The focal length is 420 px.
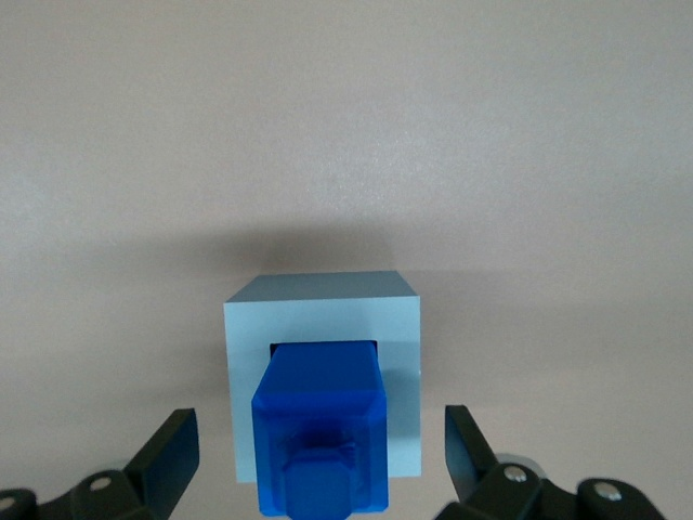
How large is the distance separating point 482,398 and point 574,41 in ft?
0.78

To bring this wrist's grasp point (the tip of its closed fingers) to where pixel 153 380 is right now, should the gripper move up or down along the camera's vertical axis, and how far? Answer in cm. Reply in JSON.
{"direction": "down", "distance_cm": 2.7}

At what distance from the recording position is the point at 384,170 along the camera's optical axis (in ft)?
0.87

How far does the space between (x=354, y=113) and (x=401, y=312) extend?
0.13 metres

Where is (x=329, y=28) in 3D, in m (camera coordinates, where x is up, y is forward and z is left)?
(0.141, 0.252, 0.013)

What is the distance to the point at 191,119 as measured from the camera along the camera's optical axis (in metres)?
0.26

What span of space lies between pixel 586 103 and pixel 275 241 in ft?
0.71

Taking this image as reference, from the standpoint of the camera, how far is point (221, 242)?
0.27 metres

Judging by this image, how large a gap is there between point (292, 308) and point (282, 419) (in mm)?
62

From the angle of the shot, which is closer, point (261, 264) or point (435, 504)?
point (261, 264)

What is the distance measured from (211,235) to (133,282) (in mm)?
60

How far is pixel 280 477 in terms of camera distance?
14.3cm

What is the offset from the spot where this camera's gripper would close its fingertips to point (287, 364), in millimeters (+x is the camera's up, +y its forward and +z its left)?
(10, 18, 17)

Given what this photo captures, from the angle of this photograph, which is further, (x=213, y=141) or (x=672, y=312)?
(x=672, y=312)

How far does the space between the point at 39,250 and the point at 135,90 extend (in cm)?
11.9

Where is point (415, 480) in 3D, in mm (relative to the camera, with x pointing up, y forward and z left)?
(-155, 292, -45)

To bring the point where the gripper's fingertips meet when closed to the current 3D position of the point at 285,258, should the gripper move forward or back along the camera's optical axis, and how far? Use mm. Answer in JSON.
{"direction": "forward", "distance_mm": 114}

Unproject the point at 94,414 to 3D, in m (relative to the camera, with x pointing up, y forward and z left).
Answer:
(-0.104, 0.278, 0.173)

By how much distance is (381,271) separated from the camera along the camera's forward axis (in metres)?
0.27

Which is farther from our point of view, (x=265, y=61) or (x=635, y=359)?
(x=635, y=359)

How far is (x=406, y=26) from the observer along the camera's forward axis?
0.25 meters

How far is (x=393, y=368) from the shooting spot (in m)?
0.20

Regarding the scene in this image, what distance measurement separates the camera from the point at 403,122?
0.856 ft

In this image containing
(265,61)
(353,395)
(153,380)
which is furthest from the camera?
(153,380)

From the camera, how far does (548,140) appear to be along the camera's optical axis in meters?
0.27

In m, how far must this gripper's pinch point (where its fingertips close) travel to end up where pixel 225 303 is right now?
0.07

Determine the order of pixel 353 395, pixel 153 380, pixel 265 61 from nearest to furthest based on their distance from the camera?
pixel 353 395, pixel 265 61, pixel 153 380
